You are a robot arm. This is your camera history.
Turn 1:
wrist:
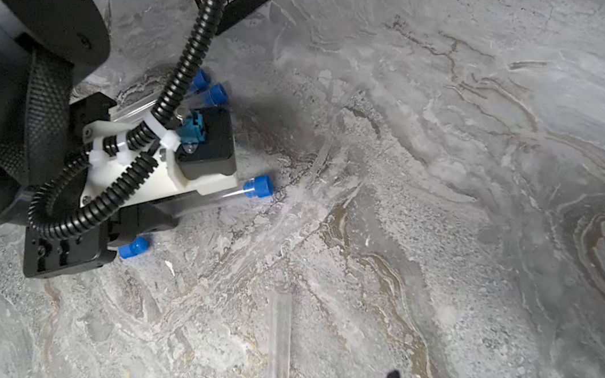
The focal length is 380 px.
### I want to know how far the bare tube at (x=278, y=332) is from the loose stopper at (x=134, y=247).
13.0 cm

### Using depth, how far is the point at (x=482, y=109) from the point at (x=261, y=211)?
17.9 cm

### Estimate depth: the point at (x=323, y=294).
27.1 cm

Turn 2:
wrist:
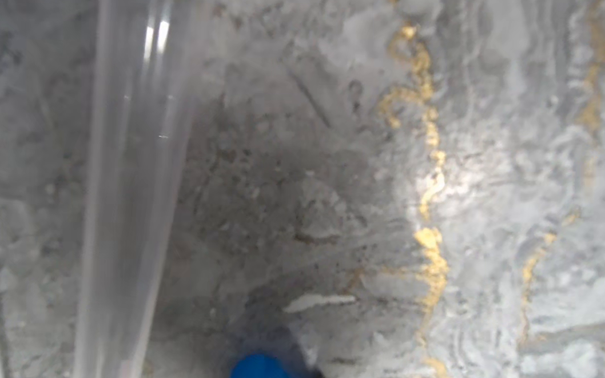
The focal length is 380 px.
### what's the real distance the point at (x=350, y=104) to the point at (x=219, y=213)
3.1 cm

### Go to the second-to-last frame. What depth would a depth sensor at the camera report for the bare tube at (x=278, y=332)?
26.9 cm

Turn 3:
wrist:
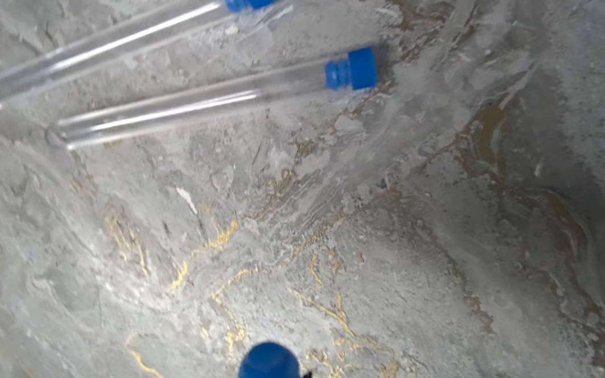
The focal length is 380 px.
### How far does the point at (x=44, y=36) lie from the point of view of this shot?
18.9 cm

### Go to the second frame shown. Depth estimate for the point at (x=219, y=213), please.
7.5 cm

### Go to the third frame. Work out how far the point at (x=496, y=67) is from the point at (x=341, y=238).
9.7 cm

